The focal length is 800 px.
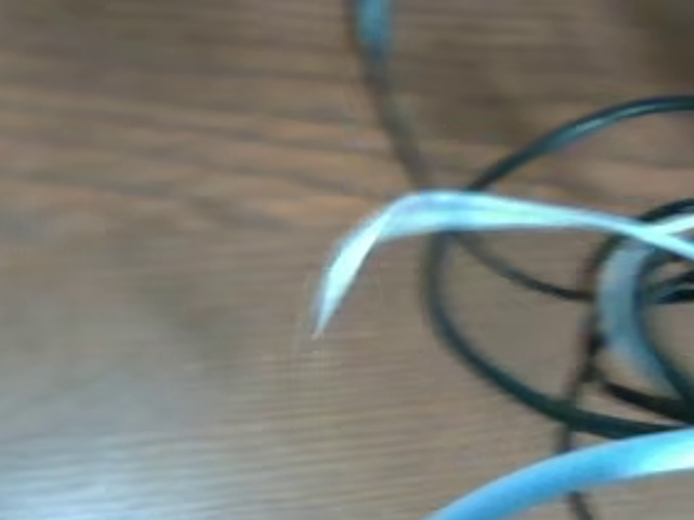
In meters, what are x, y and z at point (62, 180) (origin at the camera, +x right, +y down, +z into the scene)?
(-0.107, -0.030, 0.294)

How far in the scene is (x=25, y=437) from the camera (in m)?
0.281

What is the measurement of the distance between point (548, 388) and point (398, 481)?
8.4cm

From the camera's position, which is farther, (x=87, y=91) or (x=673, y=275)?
(x=673, y=275)

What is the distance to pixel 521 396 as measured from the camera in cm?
36.3

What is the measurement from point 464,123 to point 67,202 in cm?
17.4

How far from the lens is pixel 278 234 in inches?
12.79

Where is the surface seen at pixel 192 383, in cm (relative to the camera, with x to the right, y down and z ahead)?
(-6.1, 4.9, 30.7)

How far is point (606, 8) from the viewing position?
39.5 cm

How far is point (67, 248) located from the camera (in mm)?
293

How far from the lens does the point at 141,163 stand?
30.6 centimetres

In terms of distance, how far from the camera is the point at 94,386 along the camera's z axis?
11.50 inches

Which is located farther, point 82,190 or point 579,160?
point 579,160

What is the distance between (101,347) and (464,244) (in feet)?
0.531

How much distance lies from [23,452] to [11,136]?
11.7 centimetres

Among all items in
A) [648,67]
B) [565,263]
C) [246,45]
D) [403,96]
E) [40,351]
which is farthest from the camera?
[648,67]

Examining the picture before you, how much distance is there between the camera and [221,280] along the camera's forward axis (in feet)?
1.031
